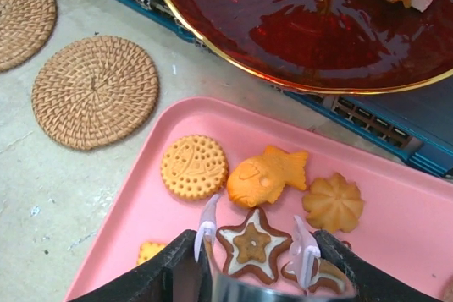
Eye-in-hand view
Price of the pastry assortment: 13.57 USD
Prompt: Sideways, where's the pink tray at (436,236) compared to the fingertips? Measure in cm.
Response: right 12.4cm

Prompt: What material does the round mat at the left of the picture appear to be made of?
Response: The round mat appears to be made of a woven natural fibre, such as rattan or wicker.

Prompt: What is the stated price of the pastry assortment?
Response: 13.57 USD

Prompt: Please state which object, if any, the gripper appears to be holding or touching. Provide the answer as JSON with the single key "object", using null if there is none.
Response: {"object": "star-shaped brown and white pastry"}

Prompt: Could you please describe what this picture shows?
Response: The picture shows a gripper over a tray of assorted pastries or biscuits, with round woven mats and a dark reddish-brown, gold-rimmed dish nearby.

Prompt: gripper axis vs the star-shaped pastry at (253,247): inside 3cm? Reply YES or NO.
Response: NO

